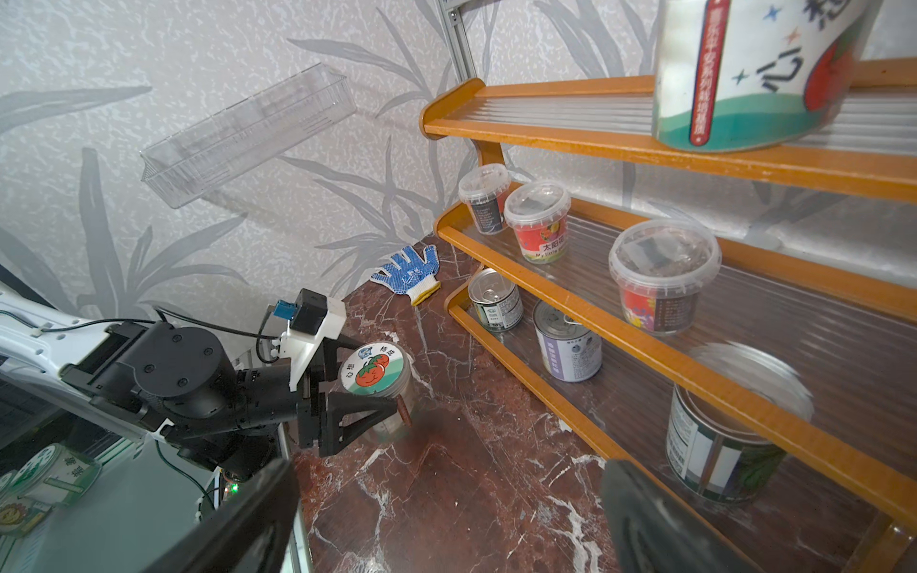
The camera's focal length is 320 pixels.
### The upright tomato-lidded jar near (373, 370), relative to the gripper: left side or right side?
Left.

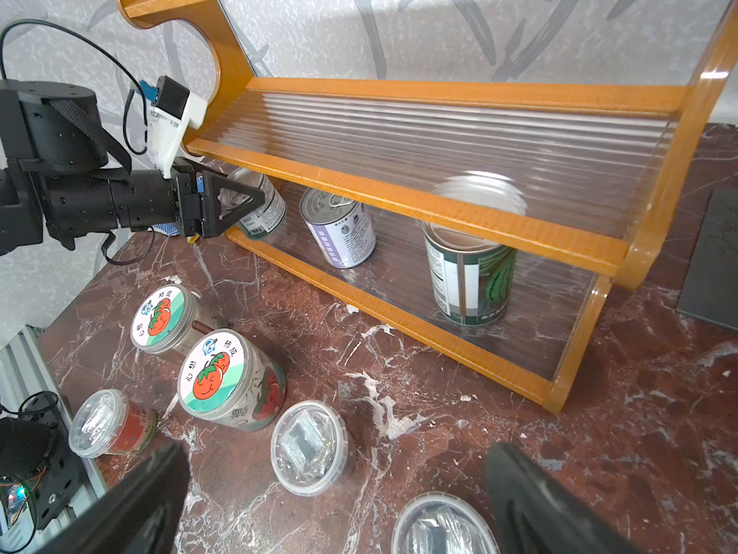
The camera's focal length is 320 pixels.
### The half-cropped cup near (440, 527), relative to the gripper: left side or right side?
Right.

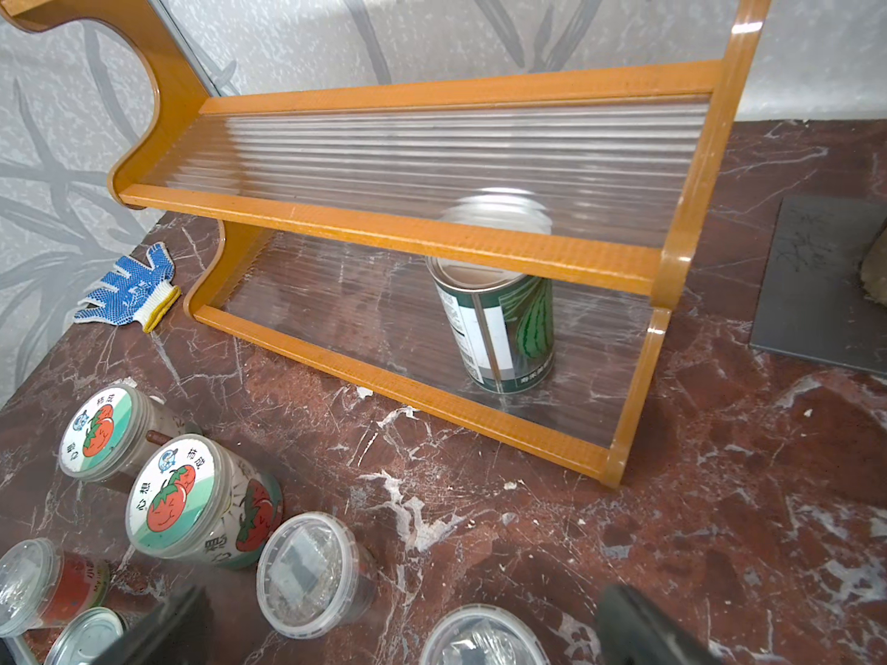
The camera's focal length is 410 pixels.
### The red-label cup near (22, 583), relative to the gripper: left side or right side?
Left.

